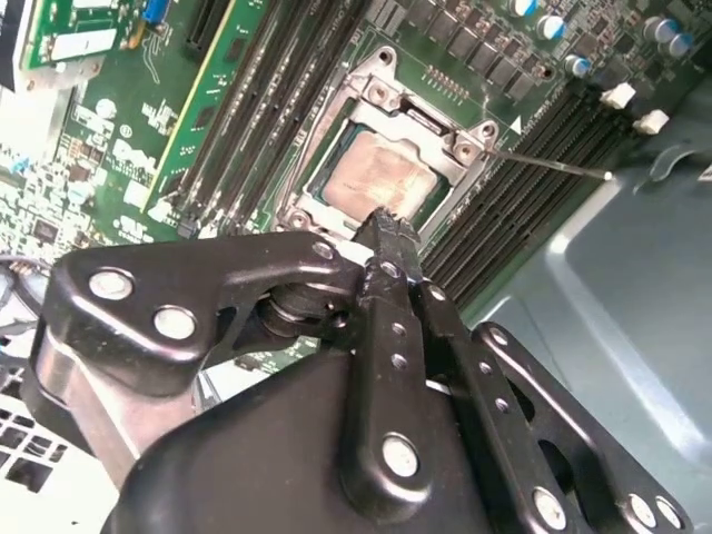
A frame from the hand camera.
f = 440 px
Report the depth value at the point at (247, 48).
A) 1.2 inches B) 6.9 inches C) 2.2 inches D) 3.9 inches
B
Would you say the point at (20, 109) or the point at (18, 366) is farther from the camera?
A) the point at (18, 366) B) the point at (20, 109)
A
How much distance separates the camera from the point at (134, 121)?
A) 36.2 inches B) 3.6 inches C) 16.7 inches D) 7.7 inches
D
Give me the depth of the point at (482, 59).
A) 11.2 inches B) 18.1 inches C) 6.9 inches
C
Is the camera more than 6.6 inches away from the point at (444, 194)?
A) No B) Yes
B
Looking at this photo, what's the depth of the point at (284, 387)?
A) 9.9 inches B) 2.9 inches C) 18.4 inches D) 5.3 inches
B
